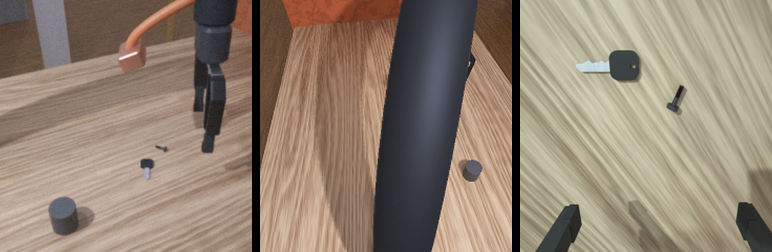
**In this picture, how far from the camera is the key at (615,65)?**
16.7 centimeters

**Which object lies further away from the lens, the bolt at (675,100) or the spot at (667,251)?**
the spot at (667,251)

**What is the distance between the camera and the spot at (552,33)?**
16.5 centimeters

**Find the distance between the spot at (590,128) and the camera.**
19.2 centimeters

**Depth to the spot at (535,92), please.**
18.3 centimeters

